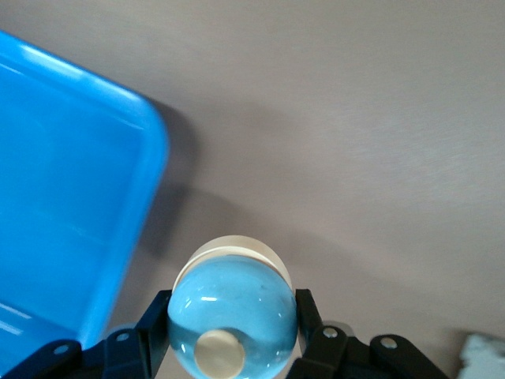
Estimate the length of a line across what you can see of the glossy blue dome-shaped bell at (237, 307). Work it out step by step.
Actual size ~ 5.5 cm
Edge pixels: (168, 307), (295, 307)
Size in pixels = 295 - 168 = 127 px
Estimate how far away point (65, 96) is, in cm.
22.1
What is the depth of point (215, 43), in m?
0.209
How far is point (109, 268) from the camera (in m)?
0.214
